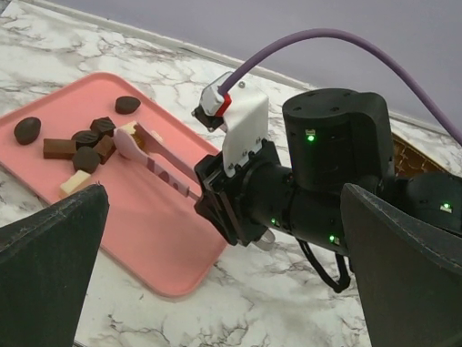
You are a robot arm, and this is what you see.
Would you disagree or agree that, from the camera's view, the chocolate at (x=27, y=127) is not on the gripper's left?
disagree
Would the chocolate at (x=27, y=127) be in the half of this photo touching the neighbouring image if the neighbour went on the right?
no
